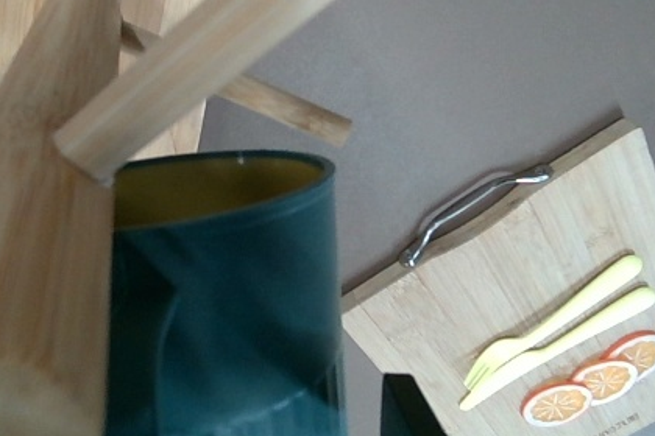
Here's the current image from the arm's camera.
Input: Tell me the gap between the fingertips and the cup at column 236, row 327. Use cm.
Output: The fingertips are 7.7 centimeters from the cup at column 236, row 327.
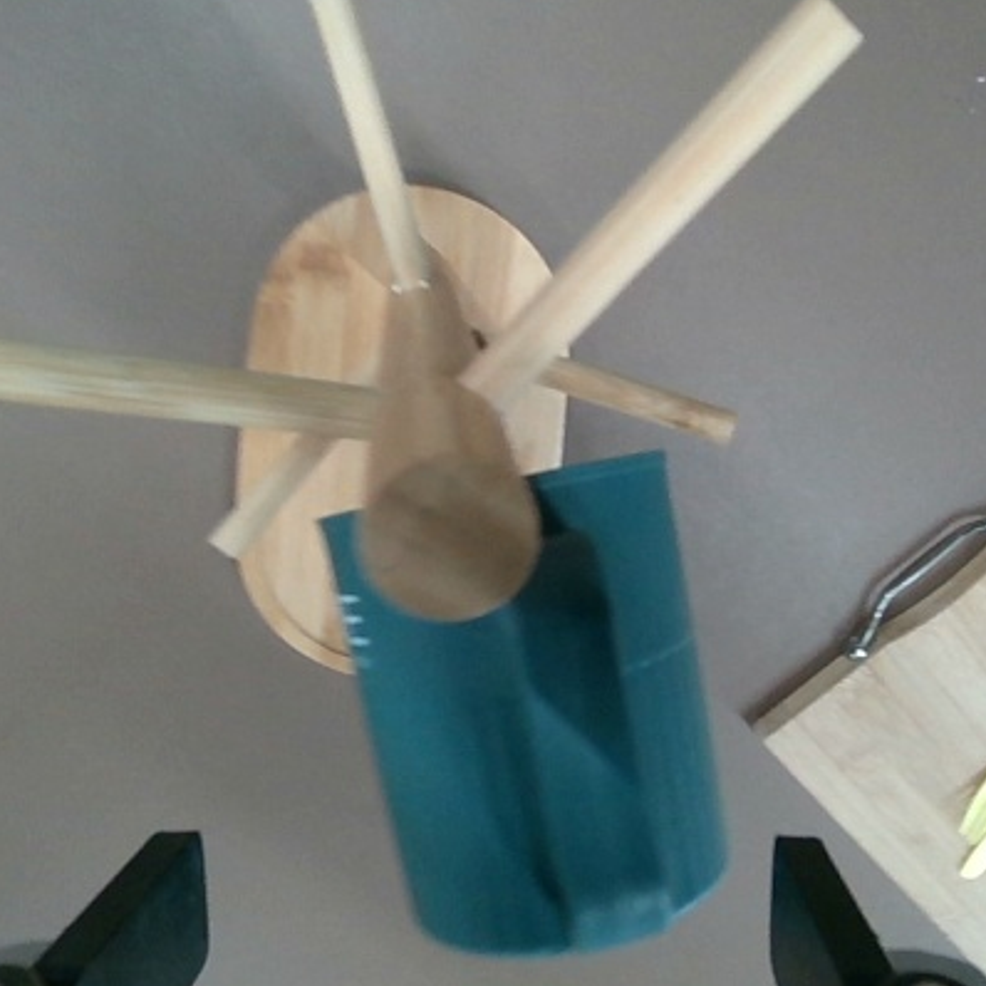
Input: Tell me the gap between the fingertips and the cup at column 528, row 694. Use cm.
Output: The fingertips are 3.4 centimeters from the cup at column 528, row 694.
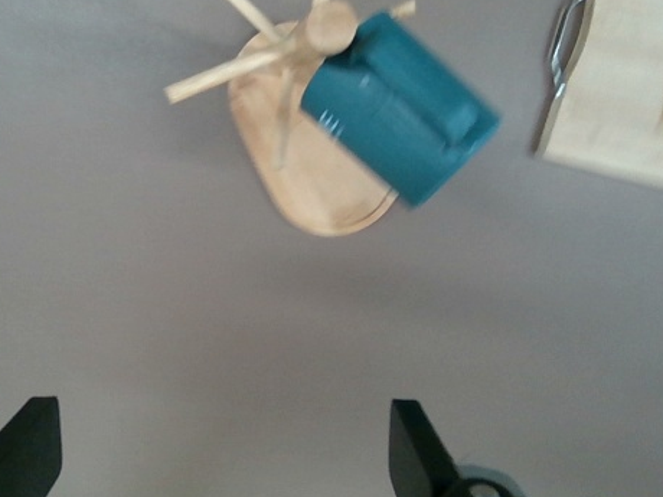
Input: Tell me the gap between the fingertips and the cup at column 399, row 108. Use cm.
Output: The fingertips are 20.2 centimeters from the cup at column 399, row 108.
